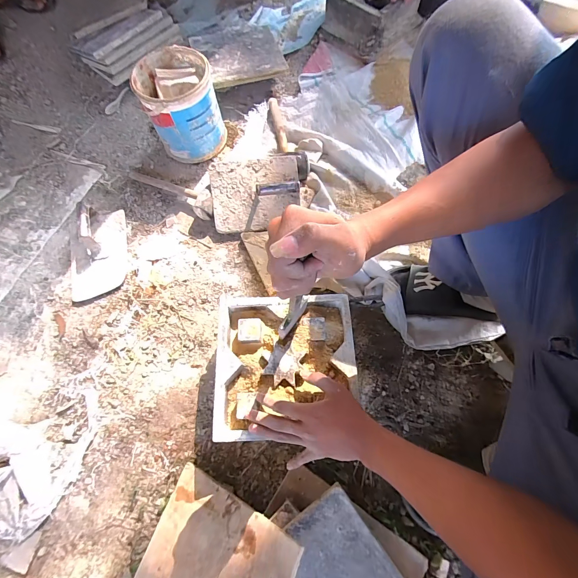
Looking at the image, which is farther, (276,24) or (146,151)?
(276,24)

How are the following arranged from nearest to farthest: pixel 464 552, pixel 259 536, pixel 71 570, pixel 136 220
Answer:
pixel 464 552, pixel 259 536, pixel 71 570, pixel 136 220

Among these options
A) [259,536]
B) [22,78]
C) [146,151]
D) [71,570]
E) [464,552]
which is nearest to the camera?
[464,552]

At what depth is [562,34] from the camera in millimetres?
870

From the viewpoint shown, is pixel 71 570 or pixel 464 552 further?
pixel 71 570

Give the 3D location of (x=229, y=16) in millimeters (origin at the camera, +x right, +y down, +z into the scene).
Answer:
(-195, -895, 985)

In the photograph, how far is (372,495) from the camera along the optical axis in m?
0.546

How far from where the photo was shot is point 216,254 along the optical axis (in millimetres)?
729

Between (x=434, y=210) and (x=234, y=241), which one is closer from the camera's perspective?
(x=434, y=210)

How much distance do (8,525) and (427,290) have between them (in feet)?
2.849

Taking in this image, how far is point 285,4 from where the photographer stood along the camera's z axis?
101.3 centimetres

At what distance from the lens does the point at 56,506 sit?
558mm

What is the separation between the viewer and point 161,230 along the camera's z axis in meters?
0.760

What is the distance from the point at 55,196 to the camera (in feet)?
2.685

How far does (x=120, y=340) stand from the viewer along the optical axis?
0.662 meters

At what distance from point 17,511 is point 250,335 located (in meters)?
0.520

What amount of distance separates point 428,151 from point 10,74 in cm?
132.1

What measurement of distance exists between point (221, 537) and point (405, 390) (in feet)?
1.322

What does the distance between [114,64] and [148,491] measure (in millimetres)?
1082

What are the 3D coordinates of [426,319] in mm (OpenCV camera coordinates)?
(279, 61, 628)

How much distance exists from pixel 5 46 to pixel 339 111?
116.9 cm

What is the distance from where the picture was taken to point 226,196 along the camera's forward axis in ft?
2.366

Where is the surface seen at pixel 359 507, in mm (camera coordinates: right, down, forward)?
(119, 370, 530)
